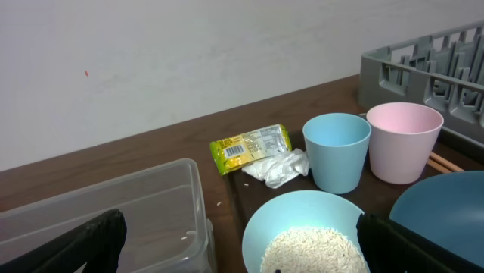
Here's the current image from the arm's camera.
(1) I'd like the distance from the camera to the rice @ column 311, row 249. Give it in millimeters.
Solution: roughly 241mm
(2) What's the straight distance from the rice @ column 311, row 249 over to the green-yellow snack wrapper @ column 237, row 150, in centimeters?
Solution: roughly 18.2cm
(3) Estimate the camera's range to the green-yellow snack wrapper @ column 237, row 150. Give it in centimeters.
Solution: roughly 37.9cm
